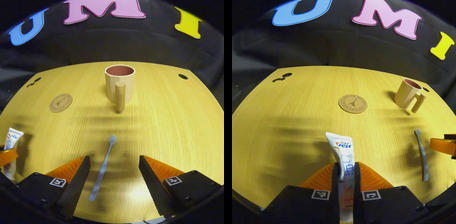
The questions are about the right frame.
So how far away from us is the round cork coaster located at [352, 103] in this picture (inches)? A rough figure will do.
13 in.
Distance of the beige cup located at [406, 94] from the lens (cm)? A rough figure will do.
30 cm.
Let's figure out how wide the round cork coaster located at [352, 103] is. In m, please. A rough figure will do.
0.09 m.
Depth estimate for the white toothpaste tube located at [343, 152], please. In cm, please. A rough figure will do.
13 cm.
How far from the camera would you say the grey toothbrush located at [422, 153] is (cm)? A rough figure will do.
22 cm.
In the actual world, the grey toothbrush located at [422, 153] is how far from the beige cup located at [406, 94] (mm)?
222 mm.
